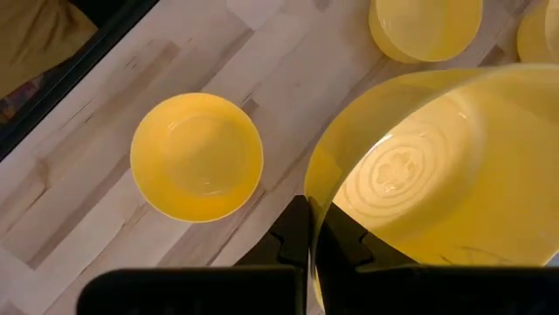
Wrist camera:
With the gripper opened to 20cm, will the yellow bowl near x=196, y=163 fit between the fingers?
Yep.

